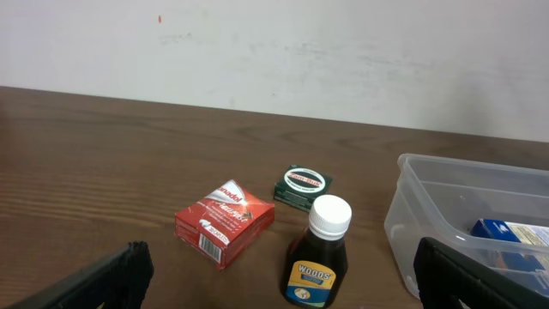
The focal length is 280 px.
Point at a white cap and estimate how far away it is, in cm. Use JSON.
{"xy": [330, 216], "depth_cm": 20.1}
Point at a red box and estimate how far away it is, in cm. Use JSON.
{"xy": [225, 221], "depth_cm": 28.5}
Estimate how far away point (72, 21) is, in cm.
52.3
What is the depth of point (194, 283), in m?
0.262
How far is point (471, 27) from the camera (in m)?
0.526
